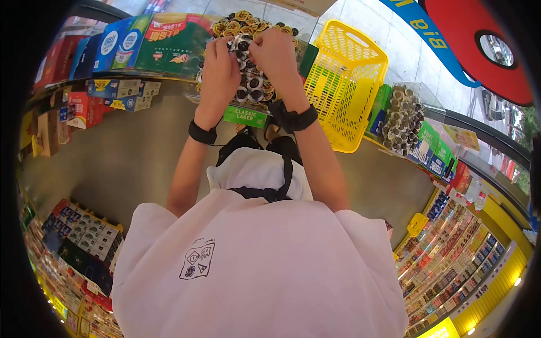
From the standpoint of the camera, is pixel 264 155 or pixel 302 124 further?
pixel 264 155

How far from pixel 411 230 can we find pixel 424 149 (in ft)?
7.40

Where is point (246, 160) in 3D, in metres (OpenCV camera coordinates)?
(-0.091, -0.043, 0.461)

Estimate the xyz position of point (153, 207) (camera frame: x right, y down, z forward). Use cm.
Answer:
(-23.9, 6.0, 25.9)

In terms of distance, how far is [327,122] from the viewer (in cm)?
80.5

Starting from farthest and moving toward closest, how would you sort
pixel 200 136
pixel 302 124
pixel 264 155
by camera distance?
pixel 264 155, pixel 200 136, pixel 302 124

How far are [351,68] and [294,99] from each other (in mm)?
655

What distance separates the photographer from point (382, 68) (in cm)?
50.8

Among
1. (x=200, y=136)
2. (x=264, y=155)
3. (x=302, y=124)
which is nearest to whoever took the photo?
(x=302, y=124)

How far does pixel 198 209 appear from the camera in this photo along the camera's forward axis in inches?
10.19

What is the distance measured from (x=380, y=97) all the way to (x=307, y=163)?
1.591ft

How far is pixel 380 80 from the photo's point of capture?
0.51 m

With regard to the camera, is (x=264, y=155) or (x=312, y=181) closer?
(x=312, y=181)

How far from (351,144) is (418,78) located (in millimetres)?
1723

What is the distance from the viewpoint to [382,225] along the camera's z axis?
0.32 metres

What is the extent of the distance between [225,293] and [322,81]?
836 millimetres

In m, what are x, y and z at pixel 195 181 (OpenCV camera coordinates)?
(-0.183, 0.012, 0.344)

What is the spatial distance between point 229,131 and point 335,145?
93.5 centimetres

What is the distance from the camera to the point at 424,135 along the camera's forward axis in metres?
0.64

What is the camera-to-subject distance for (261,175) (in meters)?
0.41

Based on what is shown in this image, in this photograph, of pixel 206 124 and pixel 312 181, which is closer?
pixel 206 124

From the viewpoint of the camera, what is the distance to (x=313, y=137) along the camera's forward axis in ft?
1.03

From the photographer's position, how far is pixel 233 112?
42.01 inches
